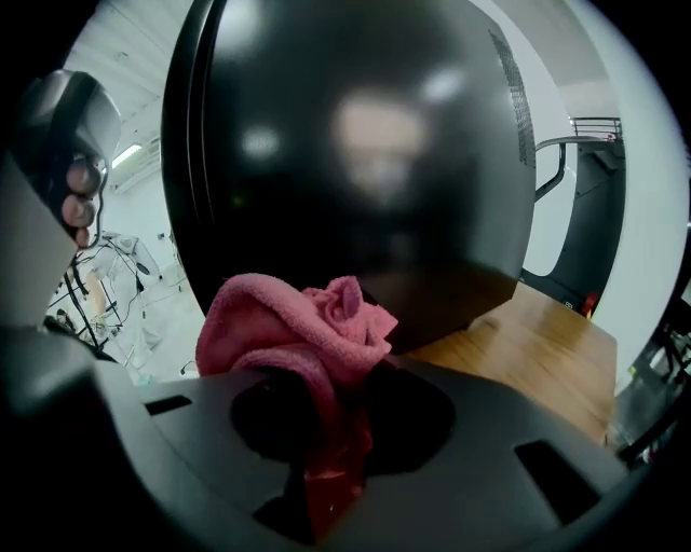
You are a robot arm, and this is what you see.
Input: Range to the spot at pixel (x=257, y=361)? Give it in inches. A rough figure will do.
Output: Roughly 3 inches.
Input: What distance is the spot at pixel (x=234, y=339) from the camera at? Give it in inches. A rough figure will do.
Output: I'd estimate 3 inches.
